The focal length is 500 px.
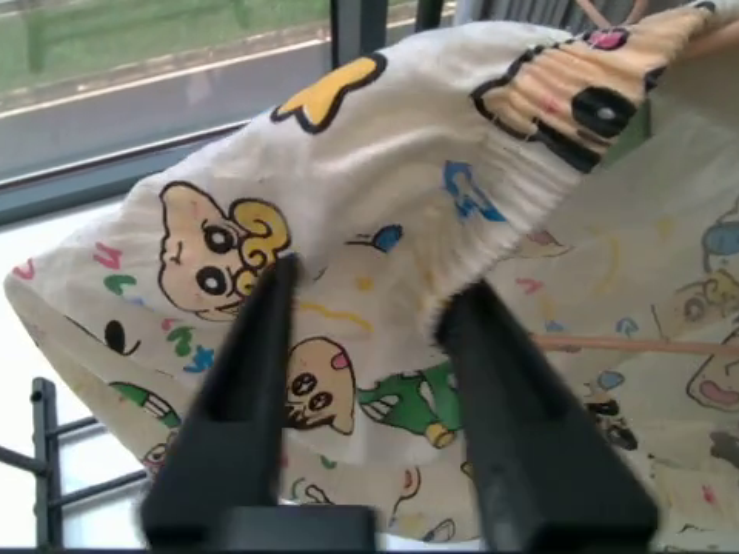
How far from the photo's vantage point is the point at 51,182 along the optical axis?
1.155m

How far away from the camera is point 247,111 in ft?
3.970

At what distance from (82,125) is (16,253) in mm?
349

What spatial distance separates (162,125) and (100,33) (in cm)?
24.9

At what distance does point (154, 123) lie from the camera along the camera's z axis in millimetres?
1151

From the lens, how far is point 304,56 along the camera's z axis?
1.152 m

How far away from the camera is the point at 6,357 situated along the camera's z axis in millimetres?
1020

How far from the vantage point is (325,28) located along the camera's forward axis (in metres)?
1.121

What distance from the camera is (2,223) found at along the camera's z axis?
116.0 centimetres

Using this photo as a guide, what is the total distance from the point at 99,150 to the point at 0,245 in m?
0.337

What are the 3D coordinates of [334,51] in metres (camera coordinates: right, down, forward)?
(-0.084, -0.527, 1.167)

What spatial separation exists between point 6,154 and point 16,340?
433mm

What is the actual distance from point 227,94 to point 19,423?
851 mm

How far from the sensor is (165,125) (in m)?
1.165

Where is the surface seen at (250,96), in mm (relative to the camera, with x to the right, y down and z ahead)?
(-288, -434, 1179)

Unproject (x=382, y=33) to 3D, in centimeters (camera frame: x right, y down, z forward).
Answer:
(2.7, -56.7, 117.1)

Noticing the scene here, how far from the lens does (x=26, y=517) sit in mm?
850
